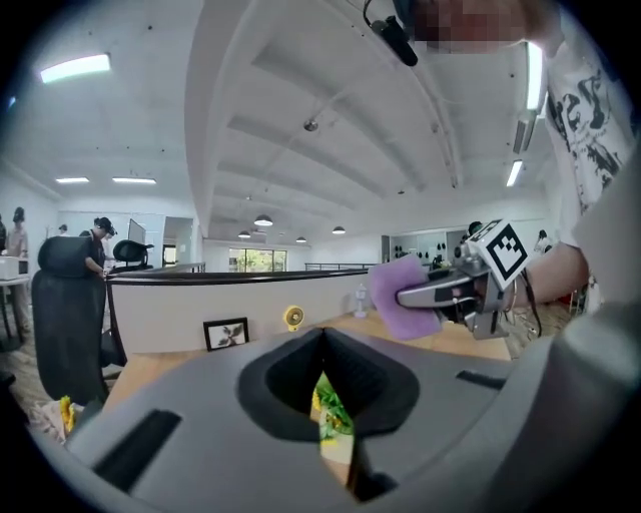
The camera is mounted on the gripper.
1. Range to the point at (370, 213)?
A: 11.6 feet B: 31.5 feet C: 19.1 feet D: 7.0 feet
C
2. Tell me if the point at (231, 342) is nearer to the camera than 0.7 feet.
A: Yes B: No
B
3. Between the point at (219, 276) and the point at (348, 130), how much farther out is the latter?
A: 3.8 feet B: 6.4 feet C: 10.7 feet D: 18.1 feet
B
